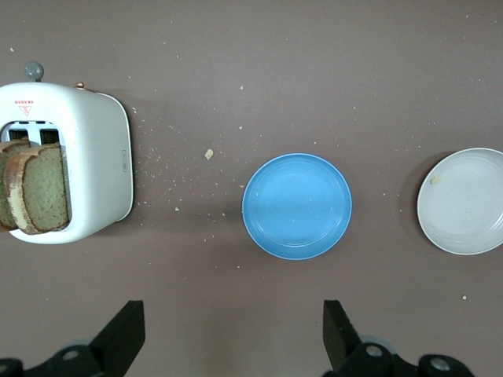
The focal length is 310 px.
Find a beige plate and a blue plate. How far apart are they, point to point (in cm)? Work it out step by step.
Beige plate: at (464, 201), depth ~ 55.5 cm
Blue plate: at (297, 205), depth ~ 57.1 cm
Gap across the image ~ 30.6 cm
Depth gap = 57.1 - 55.5 = 1.6 cm
Total distance = sqrt(gap across the image**2 + depth gap**2) = sqrt(30.6**2 + 1.6**2) = 30.6 cm
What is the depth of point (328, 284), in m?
0.60
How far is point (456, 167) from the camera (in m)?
0.55
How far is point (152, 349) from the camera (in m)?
0.63
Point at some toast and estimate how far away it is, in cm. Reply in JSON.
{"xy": [34, 188], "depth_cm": 36.1}
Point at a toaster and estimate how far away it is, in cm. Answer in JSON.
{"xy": [94, 172], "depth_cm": 43.0}
